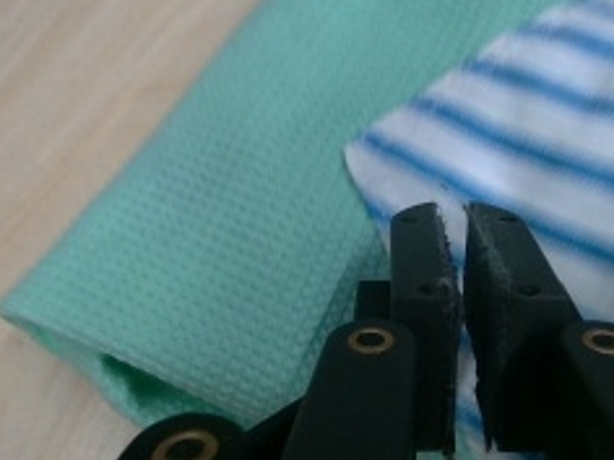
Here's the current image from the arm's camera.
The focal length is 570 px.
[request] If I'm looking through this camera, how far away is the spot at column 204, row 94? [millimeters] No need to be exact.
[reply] approx. 151 millimeters
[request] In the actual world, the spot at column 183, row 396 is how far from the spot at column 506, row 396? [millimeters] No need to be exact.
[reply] approx. 59 millimeters
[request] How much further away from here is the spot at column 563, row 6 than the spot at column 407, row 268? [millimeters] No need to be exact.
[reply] approx. 64 millimeters
